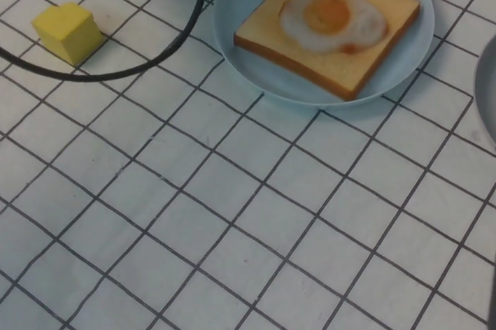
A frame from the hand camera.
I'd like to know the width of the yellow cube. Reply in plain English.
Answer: Maybe 4.7 cm.
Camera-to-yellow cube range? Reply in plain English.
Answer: Around 51.9 cm.
